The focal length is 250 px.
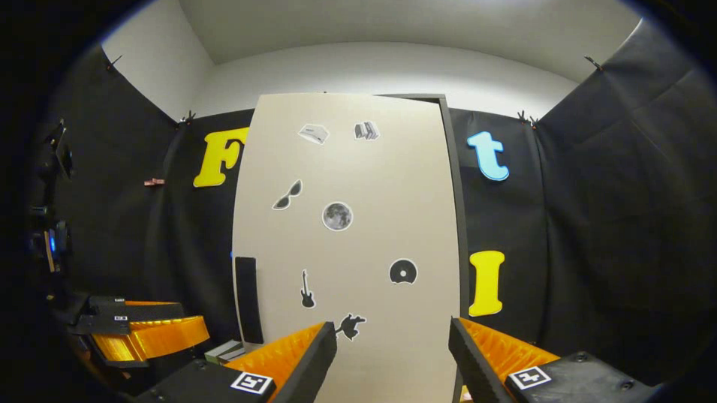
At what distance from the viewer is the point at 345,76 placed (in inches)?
43.90

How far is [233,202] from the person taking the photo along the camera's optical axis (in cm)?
86.5

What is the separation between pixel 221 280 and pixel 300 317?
65.5cm

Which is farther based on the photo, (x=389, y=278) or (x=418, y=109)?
(x=418, y=109)

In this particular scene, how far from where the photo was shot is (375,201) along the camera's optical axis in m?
0.361

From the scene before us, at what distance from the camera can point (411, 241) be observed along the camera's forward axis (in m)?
0.333

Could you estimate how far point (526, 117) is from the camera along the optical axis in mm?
955

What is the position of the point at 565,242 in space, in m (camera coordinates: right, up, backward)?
(0.807, -0.170, -0.675)

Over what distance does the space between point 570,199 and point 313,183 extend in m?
0.941

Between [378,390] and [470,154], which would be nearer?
[378,390]

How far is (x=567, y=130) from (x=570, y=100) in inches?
6.13

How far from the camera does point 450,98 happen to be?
3.323ft

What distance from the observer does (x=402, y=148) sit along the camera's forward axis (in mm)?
381

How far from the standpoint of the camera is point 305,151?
395mm

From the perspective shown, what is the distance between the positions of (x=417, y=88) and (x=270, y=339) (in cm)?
123.1

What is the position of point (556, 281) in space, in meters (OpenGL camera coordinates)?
(0.783, -0.354, -0.670)

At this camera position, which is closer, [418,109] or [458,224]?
[458,224]

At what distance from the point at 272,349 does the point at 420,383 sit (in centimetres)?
33.0

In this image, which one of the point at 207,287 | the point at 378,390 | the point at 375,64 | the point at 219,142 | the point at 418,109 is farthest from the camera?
the point at 375,64

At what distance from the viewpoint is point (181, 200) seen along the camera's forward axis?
0.873 m

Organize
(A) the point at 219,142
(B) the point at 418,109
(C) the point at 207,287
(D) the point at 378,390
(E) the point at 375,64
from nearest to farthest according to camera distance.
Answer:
(D) the point at 378,390 → (B) the point at 418,109 → (C) the point at 207,287 → (A) the point at 219,142 → (E) the point at 375,64

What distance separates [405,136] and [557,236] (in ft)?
2.784

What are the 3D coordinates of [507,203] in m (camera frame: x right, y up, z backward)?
(0.587, 0.001, -0.826)
